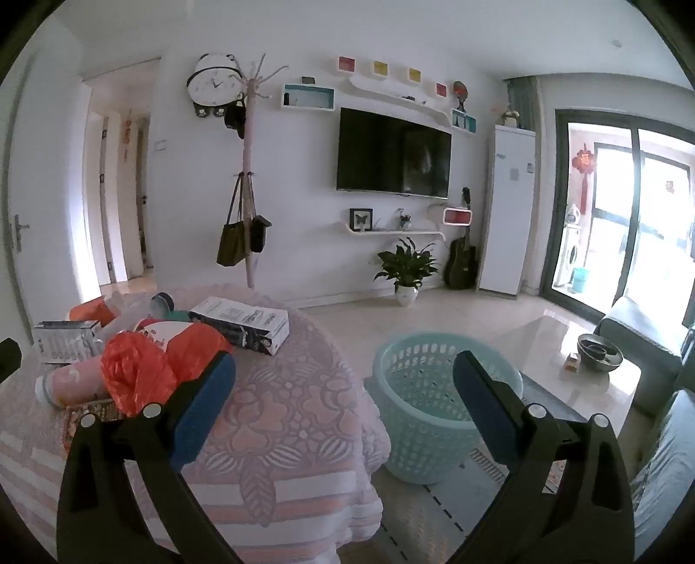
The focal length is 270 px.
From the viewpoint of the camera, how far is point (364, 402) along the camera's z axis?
26.9cm

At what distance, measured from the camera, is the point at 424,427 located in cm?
32.0

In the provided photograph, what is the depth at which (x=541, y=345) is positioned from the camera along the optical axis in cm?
91.2

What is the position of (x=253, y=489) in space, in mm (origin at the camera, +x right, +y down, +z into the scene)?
(-70, 154, 146)

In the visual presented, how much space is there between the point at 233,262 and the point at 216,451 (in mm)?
1420

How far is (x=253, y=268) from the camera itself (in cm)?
165.2

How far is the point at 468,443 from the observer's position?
32.1cm

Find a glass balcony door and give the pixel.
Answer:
(625, 204)

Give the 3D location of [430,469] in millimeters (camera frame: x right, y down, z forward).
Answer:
(147, 329, 370)

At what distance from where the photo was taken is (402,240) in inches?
87.21

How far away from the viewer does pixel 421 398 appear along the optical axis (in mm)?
542

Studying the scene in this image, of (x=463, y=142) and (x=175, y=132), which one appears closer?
(x=175, y=132)

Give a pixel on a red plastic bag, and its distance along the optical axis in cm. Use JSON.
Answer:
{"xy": [139, 373], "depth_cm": 17.7}

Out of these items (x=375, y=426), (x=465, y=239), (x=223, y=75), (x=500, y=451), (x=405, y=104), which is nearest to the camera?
(x=500, y=451)

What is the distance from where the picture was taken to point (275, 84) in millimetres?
1408

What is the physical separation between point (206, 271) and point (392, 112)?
184.0 cm

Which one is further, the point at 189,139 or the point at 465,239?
the point at 465,239

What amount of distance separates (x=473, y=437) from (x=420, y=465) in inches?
4.87

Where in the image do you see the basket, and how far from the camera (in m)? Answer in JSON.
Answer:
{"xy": [417, 416], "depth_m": 0.320}

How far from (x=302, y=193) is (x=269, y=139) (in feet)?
1.475
